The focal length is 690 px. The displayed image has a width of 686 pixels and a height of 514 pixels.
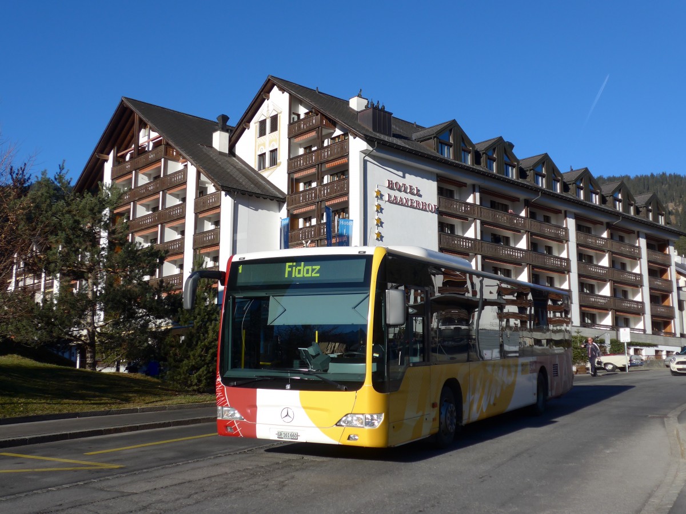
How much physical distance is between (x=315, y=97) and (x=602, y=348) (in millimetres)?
27718

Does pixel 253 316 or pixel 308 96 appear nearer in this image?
pixel 253 316

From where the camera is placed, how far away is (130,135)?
53.3m

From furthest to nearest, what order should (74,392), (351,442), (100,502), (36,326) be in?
(36,326)
(74,392)
(351,442)
(100,502)

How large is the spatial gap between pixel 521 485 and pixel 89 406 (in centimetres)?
1360

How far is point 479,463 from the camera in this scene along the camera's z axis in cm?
952

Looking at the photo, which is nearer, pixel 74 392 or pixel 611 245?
pixel 74 392

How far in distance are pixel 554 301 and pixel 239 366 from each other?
10.2 meters

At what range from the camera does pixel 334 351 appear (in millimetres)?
9172

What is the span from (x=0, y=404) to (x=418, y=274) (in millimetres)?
12164

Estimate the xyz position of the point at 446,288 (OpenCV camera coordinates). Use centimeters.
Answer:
(170, 51, 1135)

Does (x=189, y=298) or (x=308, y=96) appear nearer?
(x=189, y=298)

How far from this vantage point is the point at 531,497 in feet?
24.6

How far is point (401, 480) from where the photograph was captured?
8297 millimetres

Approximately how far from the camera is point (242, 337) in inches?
382

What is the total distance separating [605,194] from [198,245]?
35548mm

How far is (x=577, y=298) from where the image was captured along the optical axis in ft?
175

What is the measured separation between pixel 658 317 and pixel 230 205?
4172 cm

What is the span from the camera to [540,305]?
53.0 ft

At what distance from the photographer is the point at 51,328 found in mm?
25828

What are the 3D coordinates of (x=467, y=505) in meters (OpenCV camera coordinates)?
(1.27, 2.54, 7.05)

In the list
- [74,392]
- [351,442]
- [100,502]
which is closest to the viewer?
[100,502]

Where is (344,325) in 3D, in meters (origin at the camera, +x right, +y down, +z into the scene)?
(0.02, 0.91, 9.16)
